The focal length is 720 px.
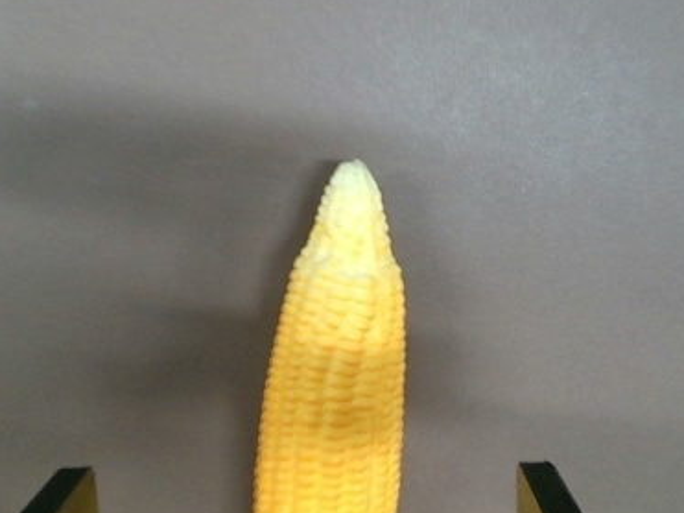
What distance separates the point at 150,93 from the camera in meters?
0.23

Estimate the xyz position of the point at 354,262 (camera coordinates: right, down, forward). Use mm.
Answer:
(4, 2, 210)

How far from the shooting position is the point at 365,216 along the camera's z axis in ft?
0.70

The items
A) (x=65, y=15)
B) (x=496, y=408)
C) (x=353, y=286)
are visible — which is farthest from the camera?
(x=496, y=408)

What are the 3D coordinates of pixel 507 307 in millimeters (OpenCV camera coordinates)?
(57, 17, 246)

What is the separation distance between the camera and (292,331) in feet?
0.70

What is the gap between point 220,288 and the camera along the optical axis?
0.25 m

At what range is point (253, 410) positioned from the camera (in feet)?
0.84

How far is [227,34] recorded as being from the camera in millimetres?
230

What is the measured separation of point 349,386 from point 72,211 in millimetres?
113

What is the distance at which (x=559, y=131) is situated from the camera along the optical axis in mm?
234

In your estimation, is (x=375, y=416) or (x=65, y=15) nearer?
(x=375, y=416)

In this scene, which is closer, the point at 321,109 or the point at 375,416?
the point at 375,416

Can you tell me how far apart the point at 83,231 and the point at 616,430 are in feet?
0.65

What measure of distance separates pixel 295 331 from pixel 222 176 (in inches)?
2.46

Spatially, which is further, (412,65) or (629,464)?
(629,464)

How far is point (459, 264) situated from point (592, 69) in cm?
7.8

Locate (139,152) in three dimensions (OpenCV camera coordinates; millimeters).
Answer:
(-68, -35, 238)

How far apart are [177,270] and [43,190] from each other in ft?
0.17

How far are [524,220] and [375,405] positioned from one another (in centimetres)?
8.2

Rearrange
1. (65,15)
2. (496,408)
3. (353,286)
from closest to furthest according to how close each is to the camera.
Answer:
(353,286), (65,15), (496,408)

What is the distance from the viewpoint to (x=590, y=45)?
0.749 ft

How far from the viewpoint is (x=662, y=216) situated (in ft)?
0.79
